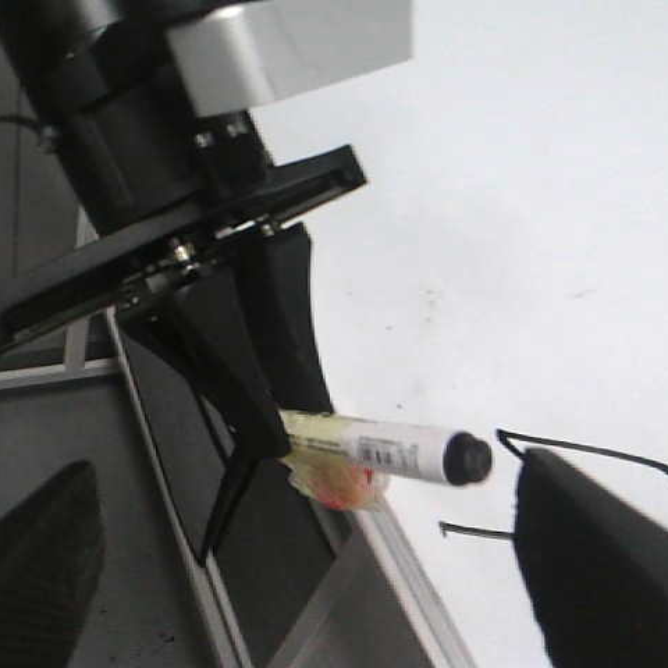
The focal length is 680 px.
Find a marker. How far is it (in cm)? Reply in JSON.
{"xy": [423, 452], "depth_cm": 18.8}
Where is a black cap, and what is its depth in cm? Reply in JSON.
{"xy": [466, 455], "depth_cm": 18.2}
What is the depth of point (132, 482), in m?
1.278
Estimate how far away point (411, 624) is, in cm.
32.9
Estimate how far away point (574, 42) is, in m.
0.441
